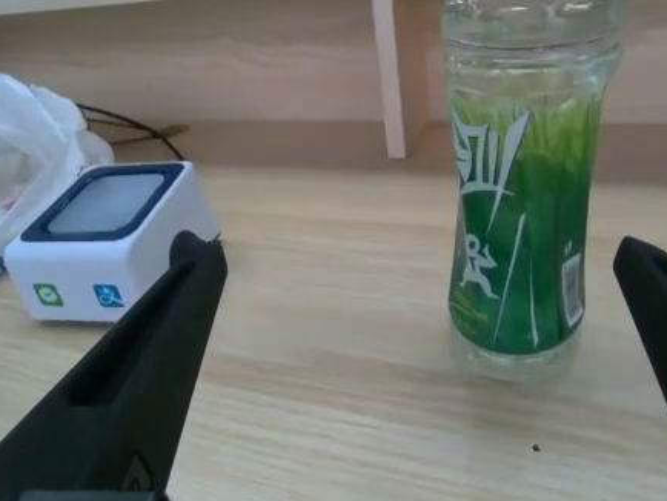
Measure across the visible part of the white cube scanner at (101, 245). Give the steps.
Real size ≈ 14.7 cm
Edge pixels: (26, 308), (194, 169)
Size in the image = sqrt((194 - 26)^2 + (308 - 169)^2) = 218 px
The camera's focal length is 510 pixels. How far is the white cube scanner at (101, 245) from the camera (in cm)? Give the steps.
Distance from the camera = focal length * real size / size in the image = 510 * 14.7 / 218 = 34.4 cm
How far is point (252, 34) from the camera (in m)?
0.583
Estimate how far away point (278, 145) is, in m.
0.575
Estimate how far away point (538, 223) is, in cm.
21.3
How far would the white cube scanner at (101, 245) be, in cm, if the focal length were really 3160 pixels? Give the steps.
Distance from the camera = focal length * real size / size in the image = 3160 * 14.7 / 218 = 213.1 cm
